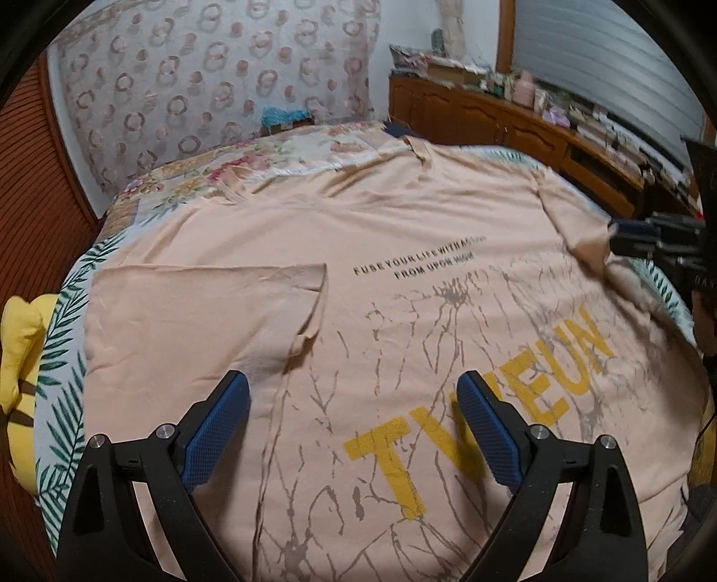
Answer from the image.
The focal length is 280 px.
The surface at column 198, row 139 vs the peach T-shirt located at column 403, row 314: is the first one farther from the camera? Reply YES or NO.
YES
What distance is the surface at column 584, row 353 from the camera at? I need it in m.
Its depth is about 0.124 m.
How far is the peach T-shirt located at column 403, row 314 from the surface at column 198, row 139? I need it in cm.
My estimate is 202.3 cm.
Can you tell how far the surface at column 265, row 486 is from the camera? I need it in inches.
The camera is 3.5 in from the surface at column 265, row 486.
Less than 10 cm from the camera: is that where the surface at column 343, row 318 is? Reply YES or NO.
NO
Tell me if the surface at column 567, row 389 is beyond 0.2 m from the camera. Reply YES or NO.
NO
